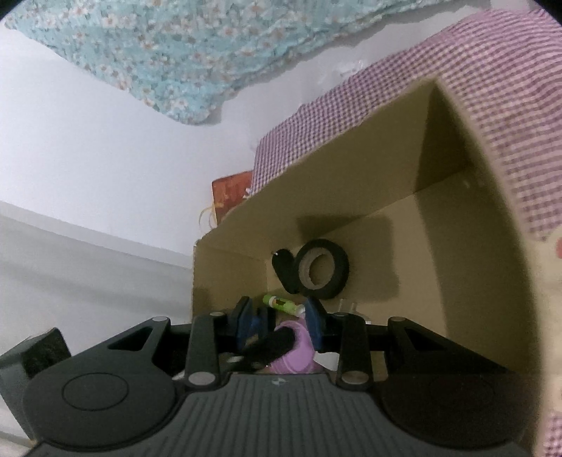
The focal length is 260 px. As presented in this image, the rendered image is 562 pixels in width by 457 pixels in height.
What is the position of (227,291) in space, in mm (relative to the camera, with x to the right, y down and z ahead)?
(-62, 64, 307)

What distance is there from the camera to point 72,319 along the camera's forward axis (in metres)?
0.779

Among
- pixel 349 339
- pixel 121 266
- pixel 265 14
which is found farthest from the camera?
pixel 121 266

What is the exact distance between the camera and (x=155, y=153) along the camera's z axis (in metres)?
0.807

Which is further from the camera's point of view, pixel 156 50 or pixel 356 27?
pixel 156 50

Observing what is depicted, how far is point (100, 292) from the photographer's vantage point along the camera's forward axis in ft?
2.880

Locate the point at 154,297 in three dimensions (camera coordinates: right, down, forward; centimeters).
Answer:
(-54.1, 25.7, 102.9)

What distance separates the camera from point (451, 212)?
184 millimetres

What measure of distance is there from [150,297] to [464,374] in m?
1.164

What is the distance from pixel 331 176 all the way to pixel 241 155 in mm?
929

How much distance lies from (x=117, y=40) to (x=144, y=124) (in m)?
0.343

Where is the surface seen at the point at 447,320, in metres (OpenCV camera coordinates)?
(0.131, 0.064, 0.167)

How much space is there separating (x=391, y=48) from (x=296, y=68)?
0.316 meters

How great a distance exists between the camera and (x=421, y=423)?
0.037m

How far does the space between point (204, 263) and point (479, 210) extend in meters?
0.286

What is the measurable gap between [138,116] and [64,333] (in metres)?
0.897

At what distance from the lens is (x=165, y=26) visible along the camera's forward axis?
0.523m

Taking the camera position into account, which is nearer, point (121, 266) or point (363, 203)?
point (363, 203)

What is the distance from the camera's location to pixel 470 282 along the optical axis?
160mm

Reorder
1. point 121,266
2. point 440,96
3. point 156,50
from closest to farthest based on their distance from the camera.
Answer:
point 440,96 → point 156,50 → point 121,266

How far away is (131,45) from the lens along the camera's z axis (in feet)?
1.856

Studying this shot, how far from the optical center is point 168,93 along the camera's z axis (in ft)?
2.639

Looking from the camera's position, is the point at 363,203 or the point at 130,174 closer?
the point at 363,203
